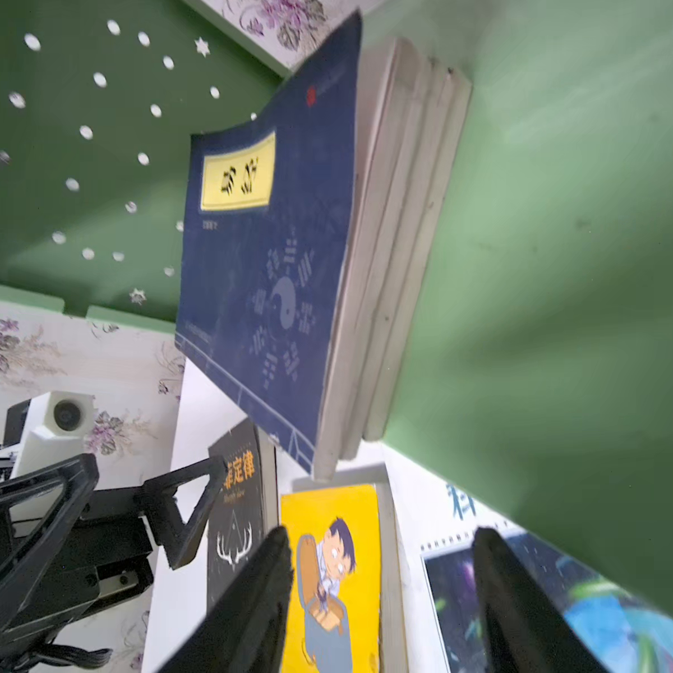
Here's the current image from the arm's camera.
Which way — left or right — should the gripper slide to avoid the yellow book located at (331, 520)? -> Right
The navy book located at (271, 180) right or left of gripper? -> Left
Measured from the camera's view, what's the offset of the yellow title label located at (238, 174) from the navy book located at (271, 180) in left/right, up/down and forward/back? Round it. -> Left: 3 cm; up: 2 cm; forward: 4 cm
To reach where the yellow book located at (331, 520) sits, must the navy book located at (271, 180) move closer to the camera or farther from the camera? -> Farther
